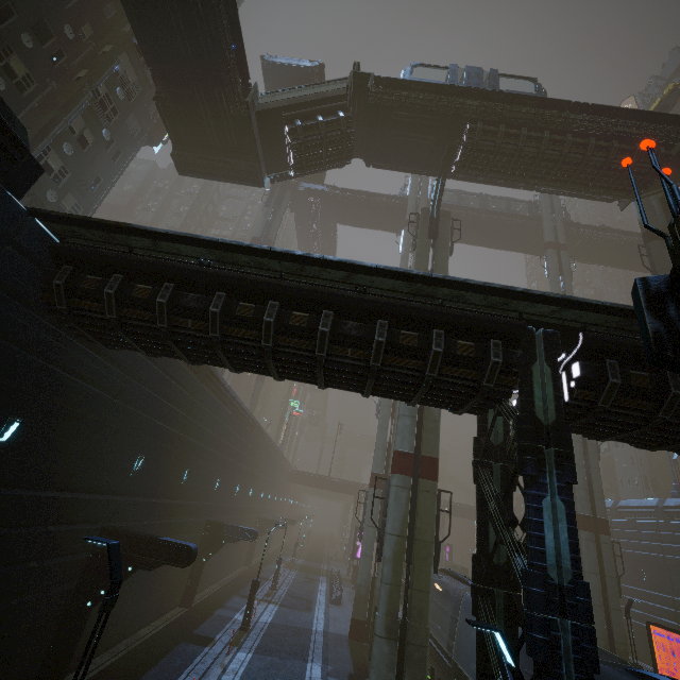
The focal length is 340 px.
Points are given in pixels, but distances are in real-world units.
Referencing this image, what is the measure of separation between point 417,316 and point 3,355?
9.87 m

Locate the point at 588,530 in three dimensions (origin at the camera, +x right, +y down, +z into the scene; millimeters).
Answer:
(17957, 13804, 24609)

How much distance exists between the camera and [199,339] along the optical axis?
28.4 ft

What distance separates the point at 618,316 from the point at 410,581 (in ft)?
44.0

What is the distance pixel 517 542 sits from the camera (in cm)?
727

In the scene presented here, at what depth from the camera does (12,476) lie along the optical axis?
356 inches

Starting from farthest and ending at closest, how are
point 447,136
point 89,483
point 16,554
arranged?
point 447,136
point 89,483
point 16,554

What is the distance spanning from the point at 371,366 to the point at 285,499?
62.0 m

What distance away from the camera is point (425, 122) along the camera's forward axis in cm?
2111

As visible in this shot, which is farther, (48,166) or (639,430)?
(48,166)

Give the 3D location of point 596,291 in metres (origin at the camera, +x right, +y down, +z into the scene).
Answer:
(51.93, -9.78, 68.81)

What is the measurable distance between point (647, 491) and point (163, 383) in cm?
6754

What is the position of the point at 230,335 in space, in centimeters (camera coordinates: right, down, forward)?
(-276, -12, 853)

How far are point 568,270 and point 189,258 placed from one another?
127ft

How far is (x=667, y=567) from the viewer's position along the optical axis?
3098 cm

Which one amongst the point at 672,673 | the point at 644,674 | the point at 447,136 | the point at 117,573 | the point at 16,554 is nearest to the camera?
the point at 117,573

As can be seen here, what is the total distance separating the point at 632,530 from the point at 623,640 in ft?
58.1

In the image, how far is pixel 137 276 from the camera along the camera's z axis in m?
8.70

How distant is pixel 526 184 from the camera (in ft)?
74.5

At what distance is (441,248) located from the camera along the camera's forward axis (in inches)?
891

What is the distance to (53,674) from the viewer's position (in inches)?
432

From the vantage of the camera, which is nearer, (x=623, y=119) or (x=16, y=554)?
(x=16, y=554)

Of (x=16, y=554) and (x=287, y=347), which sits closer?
(x=287, y=347)
